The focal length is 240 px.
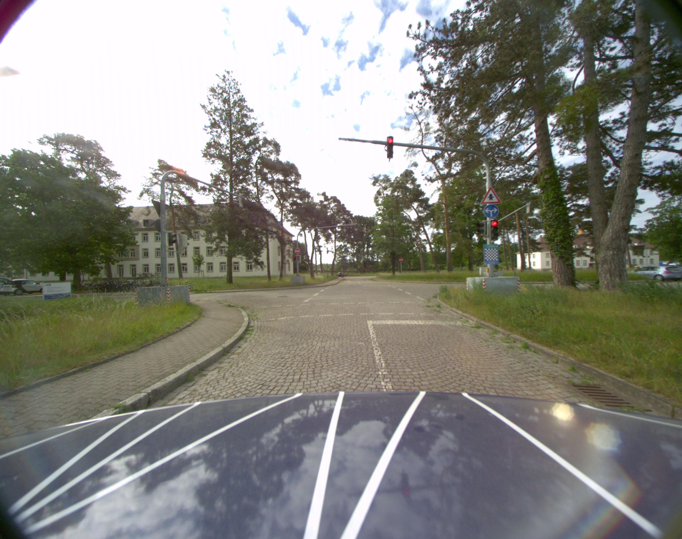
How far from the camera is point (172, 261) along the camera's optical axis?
52.8 meters

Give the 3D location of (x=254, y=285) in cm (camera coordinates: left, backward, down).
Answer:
(999, -2711, 148)

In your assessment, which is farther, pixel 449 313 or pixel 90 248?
pixel 90 248

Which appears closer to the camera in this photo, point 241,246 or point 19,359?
point 19,359

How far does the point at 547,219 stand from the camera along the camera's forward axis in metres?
10.5

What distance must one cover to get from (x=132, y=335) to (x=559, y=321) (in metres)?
10.1

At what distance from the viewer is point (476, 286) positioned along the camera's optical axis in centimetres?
995

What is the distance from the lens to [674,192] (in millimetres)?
11306

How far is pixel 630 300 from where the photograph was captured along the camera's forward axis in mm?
7026

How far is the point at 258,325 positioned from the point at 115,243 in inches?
1098

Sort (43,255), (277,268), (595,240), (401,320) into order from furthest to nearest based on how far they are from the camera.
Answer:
(277,268) → (43,255) → (595,240) → (401,320)

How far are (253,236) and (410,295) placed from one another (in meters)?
20.7

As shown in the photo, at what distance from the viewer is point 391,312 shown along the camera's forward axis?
956 cm

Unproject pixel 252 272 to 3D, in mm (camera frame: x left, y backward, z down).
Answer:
(19308, -51801, -44)

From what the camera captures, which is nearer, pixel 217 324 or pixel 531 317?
pixel 531 317

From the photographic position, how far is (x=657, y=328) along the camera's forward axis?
5305mm

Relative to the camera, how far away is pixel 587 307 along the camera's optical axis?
761 centimetres

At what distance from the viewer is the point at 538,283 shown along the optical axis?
80.1 ft

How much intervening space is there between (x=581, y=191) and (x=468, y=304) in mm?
11172

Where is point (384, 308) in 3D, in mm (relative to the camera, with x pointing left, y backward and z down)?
(-1813, -10441, 1598)

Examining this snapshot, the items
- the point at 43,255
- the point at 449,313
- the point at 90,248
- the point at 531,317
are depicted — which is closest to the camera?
the point at 531,317

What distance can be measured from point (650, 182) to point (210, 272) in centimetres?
6004

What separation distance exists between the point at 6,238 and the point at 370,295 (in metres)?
28.9
